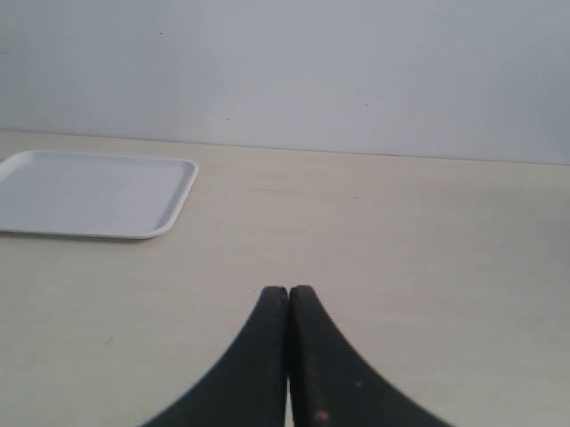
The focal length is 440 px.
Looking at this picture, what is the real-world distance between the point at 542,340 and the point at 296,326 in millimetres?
372

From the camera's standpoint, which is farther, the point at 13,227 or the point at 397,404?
the point at 13,227

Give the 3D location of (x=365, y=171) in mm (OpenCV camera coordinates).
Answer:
(117, -61, 641)

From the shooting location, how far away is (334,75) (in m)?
0.637

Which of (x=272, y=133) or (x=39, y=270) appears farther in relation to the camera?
(x=272, y=133)

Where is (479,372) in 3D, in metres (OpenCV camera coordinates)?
(0.153, 0.125, 0.354)

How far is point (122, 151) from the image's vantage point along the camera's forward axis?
2.163ft

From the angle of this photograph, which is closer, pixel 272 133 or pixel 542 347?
pixel 542 347

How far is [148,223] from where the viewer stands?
1.624ft

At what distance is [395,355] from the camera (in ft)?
1.190

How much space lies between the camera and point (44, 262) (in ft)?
1.411

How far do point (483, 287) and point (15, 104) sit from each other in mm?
702

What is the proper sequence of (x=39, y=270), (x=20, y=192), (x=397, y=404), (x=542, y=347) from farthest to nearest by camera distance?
(x=20, y=192) > (x=39, y=270) > (x=542, y=347) > (x=397, y=404)

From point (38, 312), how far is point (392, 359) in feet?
0.968

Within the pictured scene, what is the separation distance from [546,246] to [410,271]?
178 millimetres

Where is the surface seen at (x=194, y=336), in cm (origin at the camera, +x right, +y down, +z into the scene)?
(-7.4, 10.1, 36.6)

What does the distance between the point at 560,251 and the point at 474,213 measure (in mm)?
101

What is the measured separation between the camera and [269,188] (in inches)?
22.98

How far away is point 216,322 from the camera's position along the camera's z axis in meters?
0.380

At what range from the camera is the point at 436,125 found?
0.673m

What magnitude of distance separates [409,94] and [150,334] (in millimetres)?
492

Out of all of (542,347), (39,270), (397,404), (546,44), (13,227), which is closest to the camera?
(397,404)

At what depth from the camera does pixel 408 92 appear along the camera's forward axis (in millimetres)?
645
